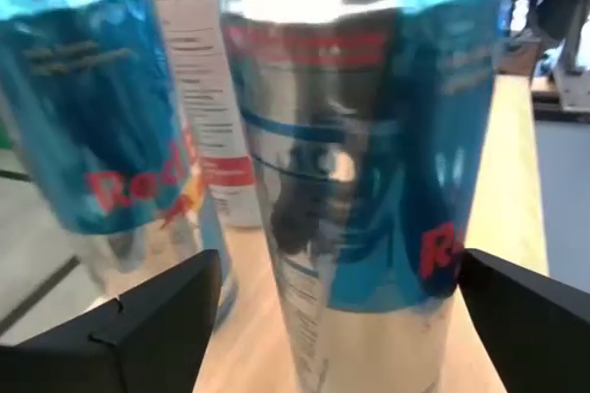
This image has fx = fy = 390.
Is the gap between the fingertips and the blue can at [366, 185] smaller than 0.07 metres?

yep

